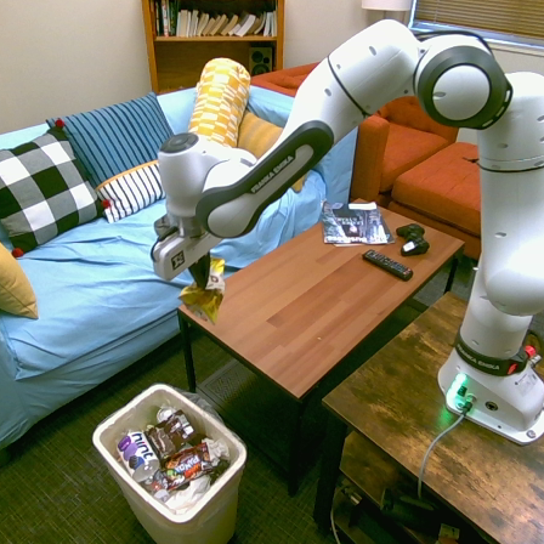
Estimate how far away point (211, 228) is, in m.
0.788
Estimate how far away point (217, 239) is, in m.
1.002
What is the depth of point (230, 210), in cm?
76.4
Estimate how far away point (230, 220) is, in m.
0.772
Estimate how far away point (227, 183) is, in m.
0.771
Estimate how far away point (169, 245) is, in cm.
89.2
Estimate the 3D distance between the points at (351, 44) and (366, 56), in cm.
3.5
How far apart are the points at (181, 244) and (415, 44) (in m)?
0.524
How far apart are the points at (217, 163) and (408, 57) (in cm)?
34.9
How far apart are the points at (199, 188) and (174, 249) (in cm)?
13.1
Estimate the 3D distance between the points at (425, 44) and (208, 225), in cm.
41.9
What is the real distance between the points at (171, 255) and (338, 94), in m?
0.423
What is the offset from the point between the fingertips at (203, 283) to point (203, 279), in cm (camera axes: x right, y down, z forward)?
0.4, -0.9, -2.6
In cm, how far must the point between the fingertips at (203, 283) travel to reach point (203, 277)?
3.3
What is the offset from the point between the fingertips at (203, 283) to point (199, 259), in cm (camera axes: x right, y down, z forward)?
0.2, -5.4, -6.6
